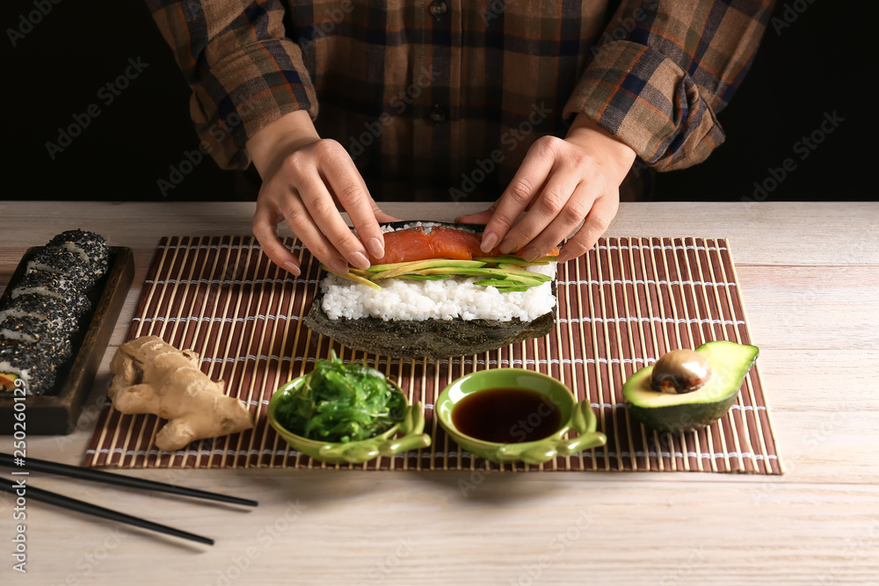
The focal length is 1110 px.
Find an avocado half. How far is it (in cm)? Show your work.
Position in the image: (696, 400)
Edges: (635, 417), (756, 359)
Size in the image = √((756 − 635)² + (417 − 359)²) = 134 px
True size ≈ 9.0 cm
Depth = focal length × true size / size in the image = 1110 × 9.0 / 134 = 74.6 cm
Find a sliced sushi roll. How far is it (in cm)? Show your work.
Position in the image: (48, 285)
Edges: (17, 285), (87, 287)
Size in the image = √((87 − 17)² + (287 − 285)²) = 70 px
True size ≈ 5.3 cm
Depth = focal length × true size / size in the image = 1110 × 5.3 / 70 = 84.0 cm
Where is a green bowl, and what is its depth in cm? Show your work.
Position in the image: (523, 449)
Edges: (437, 400), (604, 435)
Size in the image = √((604 − 437)² + (435 − 400)²) = 171 px
True size ≈ 11.1 cm
Depth = focal length × true size / size in the image = 1110 × 11.1 / 171 = 72.1 cm
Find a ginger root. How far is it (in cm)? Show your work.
Position in the image: (172, 392)
Edges: (114, 357), (243, 430)
Size in the image = √((243 − 114)² + (430 − 357)²) = 148 px
True size ≈ 10.2 cm
Depth = focal length × true size / size in the image = 1110 × 10.2 / 148 = 76.5 cm
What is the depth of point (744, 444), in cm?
76.0
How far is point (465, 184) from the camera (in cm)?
108.6
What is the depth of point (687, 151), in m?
0.981
